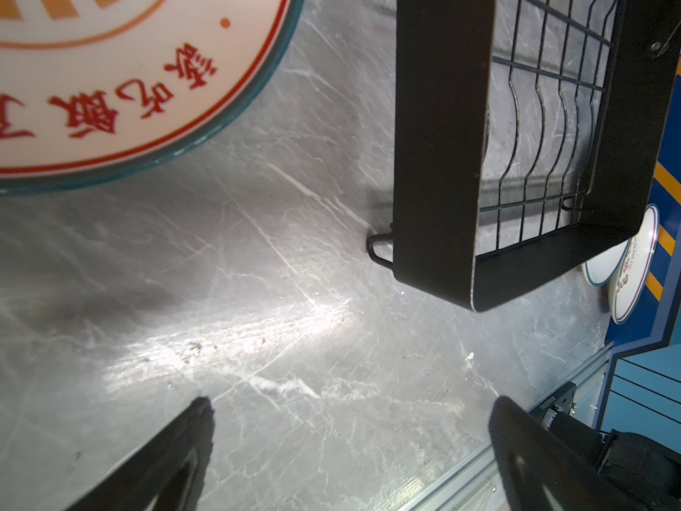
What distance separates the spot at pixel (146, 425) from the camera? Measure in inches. 5.4 in
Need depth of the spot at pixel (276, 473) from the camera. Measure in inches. 7.2 in
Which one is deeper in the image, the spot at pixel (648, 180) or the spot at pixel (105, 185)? the spot at pixel (648, 180)
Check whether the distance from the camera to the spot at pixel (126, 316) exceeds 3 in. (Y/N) Y
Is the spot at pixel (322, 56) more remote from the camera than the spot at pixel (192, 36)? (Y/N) Y
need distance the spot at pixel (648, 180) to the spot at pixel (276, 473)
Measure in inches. 15.1 in
